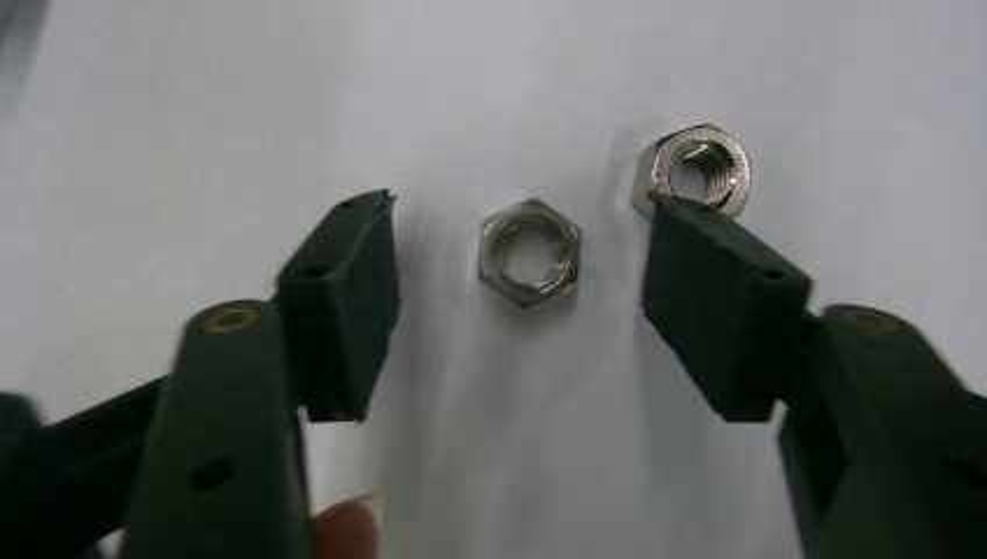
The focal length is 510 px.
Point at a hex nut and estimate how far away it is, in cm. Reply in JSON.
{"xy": [529, 215], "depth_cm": 10.5}
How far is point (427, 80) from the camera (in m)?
0.12
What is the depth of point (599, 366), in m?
0.12
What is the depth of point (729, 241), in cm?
7.9
